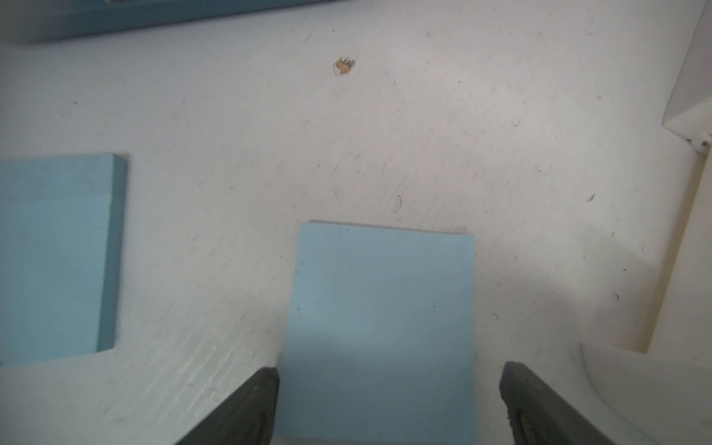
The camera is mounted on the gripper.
Input: The spot at (299, 151) to the spot at (584, 60), how far?
1) 34.6 cm
2) 17.1 cm
Output: 2
Input: Could you check if the spot at (511, 298) is closer to the camera than 7 cm?
1) No
2) Yes
Output: 1
Input: What distance is there between the spot at (577, 19) and the spot at (145, 234)?
1) 25.7 cm
2) 213.3 cm
3) 52.1 cm
4) 105.4 cm
Output: 1
Input: what is distance of the spot at (426, 388) to the camera
1) 19.6 cm
2) 37.6 cm
3) 10.3 cm
Output: 3
Input: So how much further back is the spot at (584, 60) than the spot at (301, 181), then?
1) 13.1 cm
2) 2.9 cm
3) 6.1 cm
Output: 2
Input: Say the depth of the spot at (145, 234).
1) 15.7 cm
2) 7.2 cm
3) 10.6 cm
4) 4.8 cm
Output: 3
